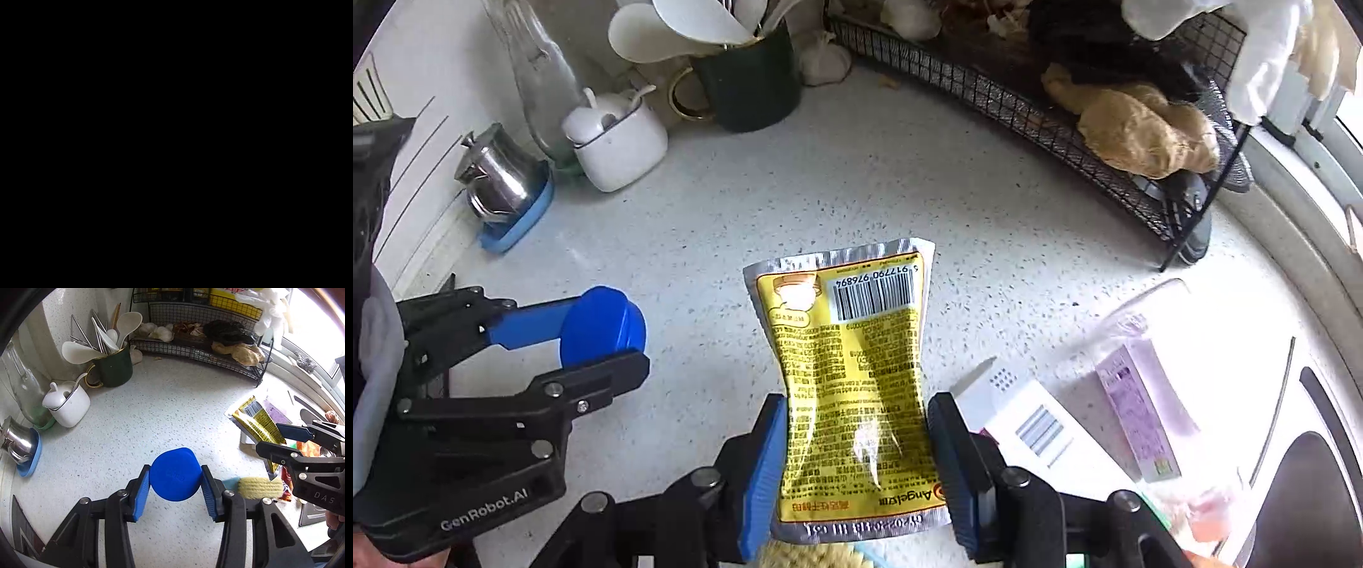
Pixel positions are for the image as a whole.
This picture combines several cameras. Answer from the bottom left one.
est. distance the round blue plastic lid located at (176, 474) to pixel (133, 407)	17.7 centimetres
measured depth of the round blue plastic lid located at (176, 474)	10.2 centimetres
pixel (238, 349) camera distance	22.4 centimetres
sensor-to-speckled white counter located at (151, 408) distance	23.6 centimetres
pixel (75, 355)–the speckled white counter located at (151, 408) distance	17.7 centimetres
